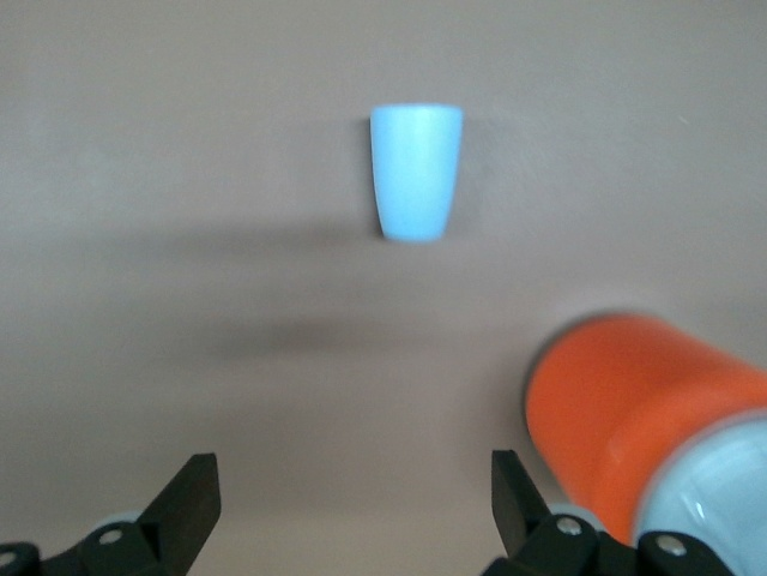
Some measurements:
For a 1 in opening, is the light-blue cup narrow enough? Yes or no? no
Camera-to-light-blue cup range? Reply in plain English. 14.0 in.
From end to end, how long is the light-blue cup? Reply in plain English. I'd say 4.4 in.
